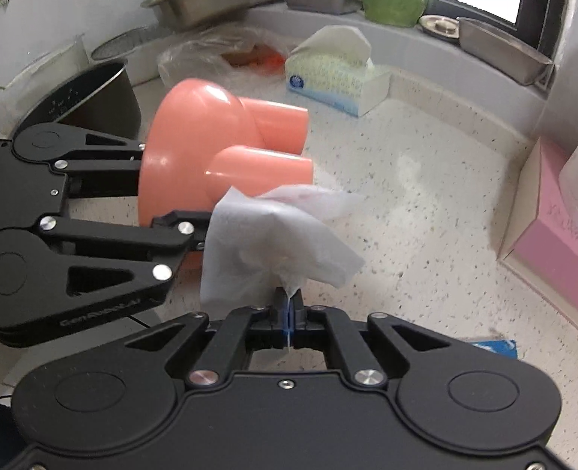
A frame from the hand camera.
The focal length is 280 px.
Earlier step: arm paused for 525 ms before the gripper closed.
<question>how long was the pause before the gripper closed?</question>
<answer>The arm paused for 525 ms.</answer>
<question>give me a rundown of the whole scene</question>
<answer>A black gripper is holding a crumpled white tissue over a pale speckled tabletop. Next to it is a salmon-coloured object with rounded tube-like parts, and a pink box sits at the right edge. Along the back there are metal trays, a green container, a clear plastic bag and a pale tissue box.</answer>
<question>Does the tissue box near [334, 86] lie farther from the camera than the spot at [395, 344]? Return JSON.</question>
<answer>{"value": true}</answer>
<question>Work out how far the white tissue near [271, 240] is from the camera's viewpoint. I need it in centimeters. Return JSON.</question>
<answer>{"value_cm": 11.9}</answer>
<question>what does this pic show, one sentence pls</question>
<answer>A close view of a black gripper with a white tissue between its fingers, above a speckled surface with boxes and metal trays around it.</answer>
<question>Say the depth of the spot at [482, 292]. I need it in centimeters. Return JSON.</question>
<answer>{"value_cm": 20.0}</answer>
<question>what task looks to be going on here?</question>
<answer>It looks like the gripper is picking up or moving a tissue.</answer>
